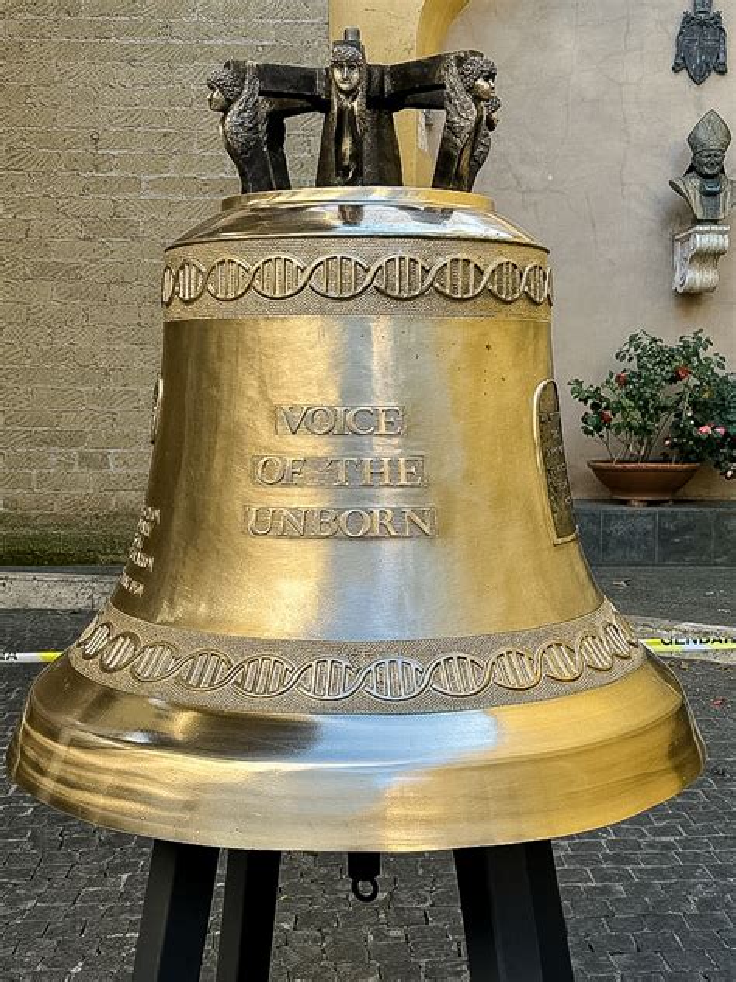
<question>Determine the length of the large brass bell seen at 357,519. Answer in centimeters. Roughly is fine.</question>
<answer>129 cm.</answer>
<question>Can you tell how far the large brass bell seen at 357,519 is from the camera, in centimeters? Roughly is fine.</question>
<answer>About 276 cm from the camera.</answer>
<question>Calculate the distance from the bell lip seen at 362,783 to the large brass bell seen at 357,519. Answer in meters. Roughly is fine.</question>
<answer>0.45 m or so.</answer>
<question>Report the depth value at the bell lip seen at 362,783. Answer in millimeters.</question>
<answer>I'd say 2523 mm.</answer>
